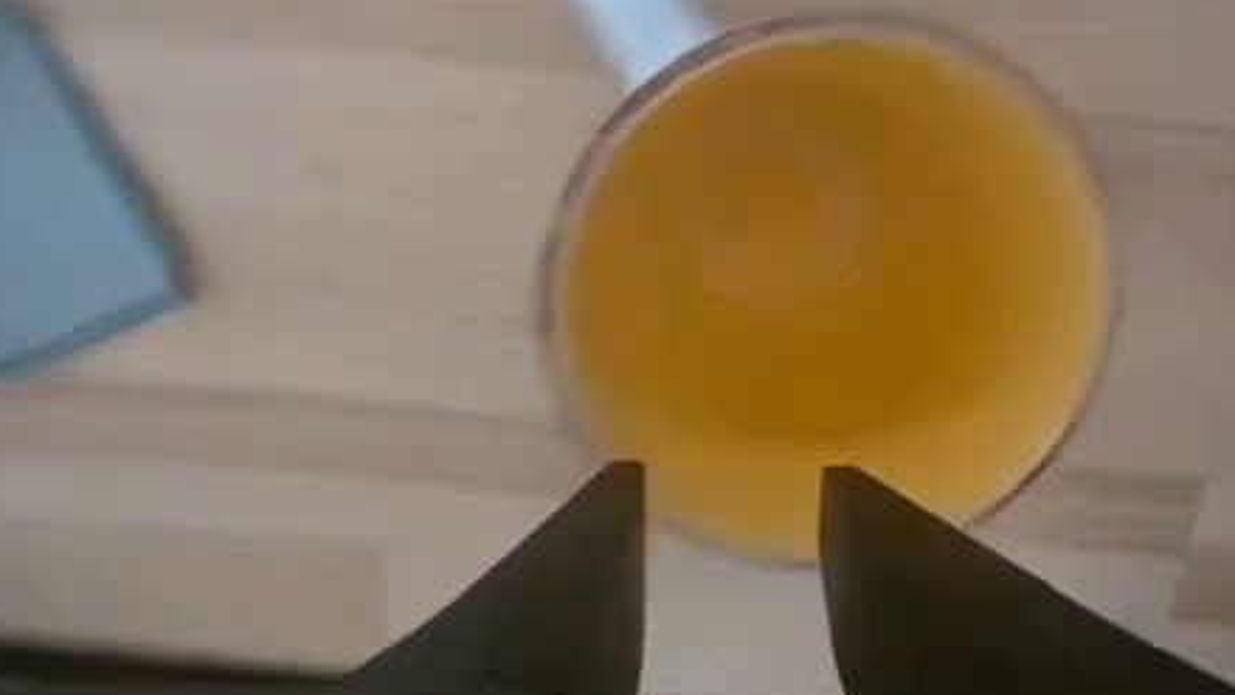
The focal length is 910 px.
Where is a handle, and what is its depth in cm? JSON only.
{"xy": [637, 7], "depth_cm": 14.2}
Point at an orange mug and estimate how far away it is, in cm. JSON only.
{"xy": [831, 282], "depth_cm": 23.3}
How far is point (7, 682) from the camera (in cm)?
28.6
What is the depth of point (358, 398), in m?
0.259
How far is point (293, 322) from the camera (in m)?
0.253
